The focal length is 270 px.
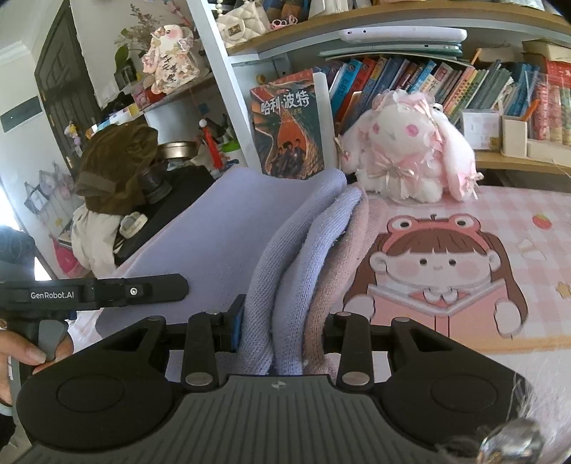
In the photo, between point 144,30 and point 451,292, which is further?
point 144,30

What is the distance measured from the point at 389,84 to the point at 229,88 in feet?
1.066

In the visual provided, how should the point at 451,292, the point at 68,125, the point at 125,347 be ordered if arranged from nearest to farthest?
the point at 125,347 → the point at 451,292 → the point at 68,125

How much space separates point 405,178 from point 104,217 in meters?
0.697

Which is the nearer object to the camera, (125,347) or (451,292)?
(125,347)

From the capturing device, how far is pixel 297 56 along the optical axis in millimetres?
633

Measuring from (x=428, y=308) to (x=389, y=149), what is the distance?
247 mm

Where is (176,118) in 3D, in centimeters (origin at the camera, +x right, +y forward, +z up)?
(-35.9, 84.0, 42.9)

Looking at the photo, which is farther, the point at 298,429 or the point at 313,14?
the point at 313,14

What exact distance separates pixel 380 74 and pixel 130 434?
0.570 metres

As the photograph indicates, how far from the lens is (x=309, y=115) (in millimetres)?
427

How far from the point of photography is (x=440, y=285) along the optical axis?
0.241m

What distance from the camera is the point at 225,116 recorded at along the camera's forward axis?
0.803 meters

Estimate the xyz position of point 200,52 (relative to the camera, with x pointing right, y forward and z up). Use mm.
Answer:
(-186, 515, 453)

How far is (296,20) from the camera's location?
391 millimetres

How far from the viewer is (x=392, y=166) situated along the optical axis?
0.373m

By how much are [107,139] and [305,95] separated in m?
0.526

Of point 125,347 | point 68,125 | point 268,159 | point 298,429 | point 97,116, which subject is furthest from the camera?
point 68,125

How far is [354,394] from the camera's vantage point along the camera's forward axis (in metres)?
0.051

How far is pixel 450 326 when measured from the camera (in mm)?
199

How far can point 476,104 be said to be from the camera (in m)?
0.349

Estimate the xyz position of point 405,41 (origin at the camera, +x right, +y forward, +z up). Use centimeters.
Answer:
(21.4, 31.5, 32.9)

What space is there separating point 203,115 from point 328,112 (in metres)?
0.660
